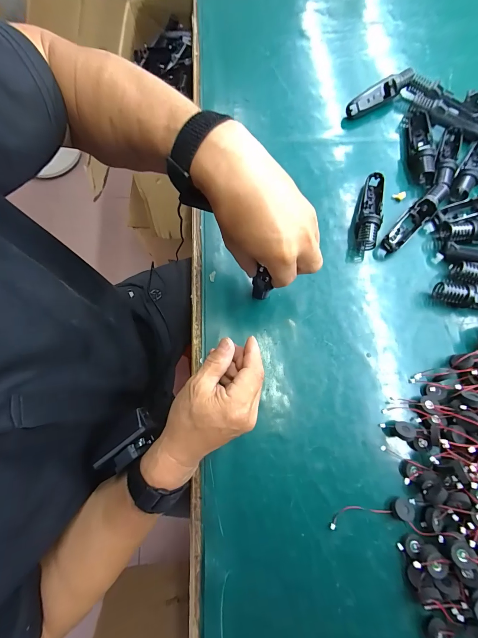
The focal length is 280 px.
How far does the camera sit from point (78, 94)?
239 millimetres

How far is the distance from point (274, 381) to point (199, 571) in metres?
0.210

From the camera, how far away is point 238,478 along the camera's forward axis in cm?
31.6

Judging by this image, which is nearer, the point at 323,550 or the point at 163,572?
the point at 323,550

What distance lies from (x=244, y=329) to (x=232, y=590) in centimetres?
27.6

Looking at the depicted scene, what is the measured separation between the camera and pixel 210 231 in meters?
0.398

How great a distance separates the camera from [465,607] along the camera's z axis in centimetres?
27.0

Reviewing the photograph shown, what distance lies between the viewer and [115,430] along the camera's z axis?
0.303m

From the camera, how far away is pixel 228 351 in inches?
11.47

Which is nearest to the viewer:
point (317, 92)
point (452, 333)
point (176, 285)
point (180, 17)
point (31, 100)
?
point (31, 100)

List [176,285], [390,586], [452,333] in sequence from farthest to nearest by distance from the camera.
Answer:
[176,285]
[452,333]
[390,586]

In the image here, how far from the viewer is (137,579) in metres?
0.762

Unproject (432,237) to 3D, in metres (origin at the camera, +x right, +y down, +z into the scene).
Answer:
(0.282, -0.119, 0.412)

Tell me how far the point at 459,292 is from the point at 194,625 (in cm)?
46.8

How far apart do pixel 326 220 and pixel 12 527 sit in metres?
0.458

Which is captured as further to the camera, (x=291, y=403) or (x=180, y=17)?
(x=180, y=17)

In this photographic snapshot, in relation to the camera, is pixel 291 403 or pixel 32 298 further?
pixel 291 403

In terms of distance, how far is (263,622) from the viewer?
0.941 feet

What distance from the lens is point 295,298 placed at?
37.3 centimetres

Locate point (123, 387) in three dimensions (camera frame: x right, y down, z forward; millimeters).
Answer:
(-140, 83, 342)

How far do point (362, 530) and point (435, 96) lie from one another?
0.609m

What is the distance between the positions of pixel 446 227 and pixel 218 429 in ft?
1.311

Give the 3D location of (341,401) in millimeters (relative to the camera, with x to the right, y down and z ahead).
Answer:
(123, 99, 340)
